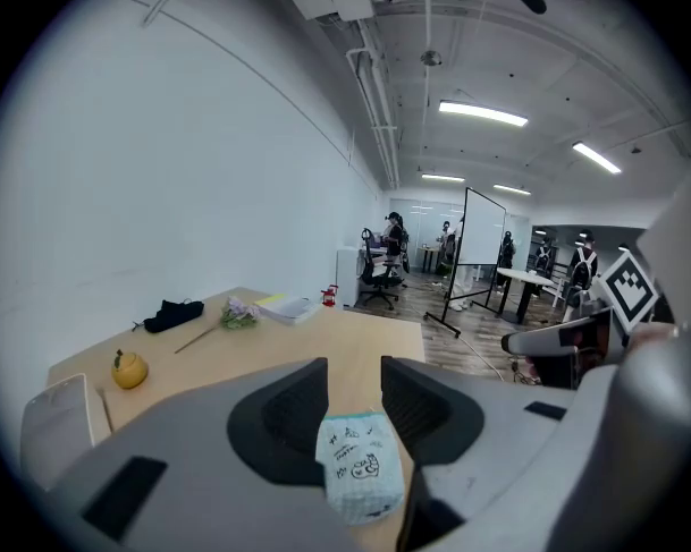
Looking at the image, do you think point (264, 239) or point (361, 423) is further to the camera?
point (264, 239)

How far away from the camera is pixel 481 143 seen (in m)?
2.832

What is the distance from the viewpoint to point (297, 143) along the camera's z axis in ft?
3.961

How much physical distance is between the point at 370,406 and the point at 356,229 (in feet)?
9.890

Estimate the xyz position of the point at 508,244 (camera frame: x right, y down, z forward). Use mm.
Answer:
(3813, -745, 3037)

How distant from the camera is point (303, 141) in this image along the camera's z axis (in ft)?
4.175

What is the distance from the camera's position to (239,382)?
0.207ft

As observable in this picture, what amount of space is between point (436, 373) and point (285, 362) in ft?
1.477

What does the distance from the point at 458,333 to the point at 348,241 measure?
206.8 centimetres

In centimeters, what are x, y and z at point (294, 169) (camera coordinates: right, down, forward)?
(-42.4, -87.7, 125.2)

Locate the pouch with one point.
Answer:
(355, 475)

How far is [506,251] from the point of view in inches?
120.59

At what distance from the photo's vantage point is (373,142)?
3283mm

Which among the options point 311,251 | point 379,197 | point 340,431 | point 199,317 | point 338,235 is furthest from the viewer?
point 379,197

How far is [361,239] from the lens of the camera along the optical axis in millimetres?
3391

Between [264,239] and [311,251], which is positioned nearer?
[264,239]

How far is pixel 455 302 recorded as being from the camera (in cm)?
255.4

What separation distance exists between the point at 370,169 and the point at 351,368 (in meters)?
4.094
